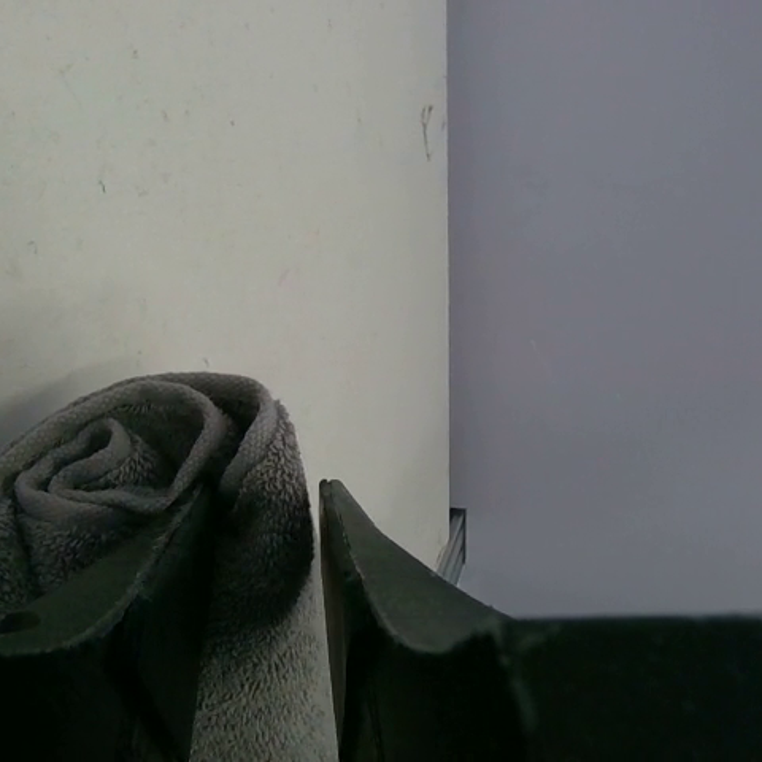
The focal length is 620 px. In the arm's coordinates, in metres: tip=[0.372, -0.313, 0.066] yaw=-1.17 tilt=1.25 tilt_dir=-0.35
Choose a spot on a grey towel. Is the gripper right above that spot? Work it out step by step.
Grey towel: pixel (121, 456)
Spot straight below the gripper: (81, 465)
Gap right in the picture ≈ -0.023 m (measured parallel to the ground, though from here the point appears right of the landing spot)
Gap up in the picture ≈ 0.009 m
Picture right, in the arm's axes = (cos(yaw), sin(yaw)) = (cos(-1.17), sin(-1.17)) = (0.390, -0.921)
Picture up, in the arm's axes = (-sin(yaw), cos(yaw)) = (0.921, 0.390)
Move = gap right × picture right + gap up × picture up = -0.023 × (0.390, -0.921) + 0.009 × (0.921, 0.390) = (-0.001, 0.025) m
New position = tip + move = (0.372, -0.313) + (-0.001, 0.025) = (0.371, -0.288) m
Distance to move = √((-0.001)² + 0.025²) = 0.025 m
Lined up (within 0.02 m)? 0.025 ≥ 0.02, so no
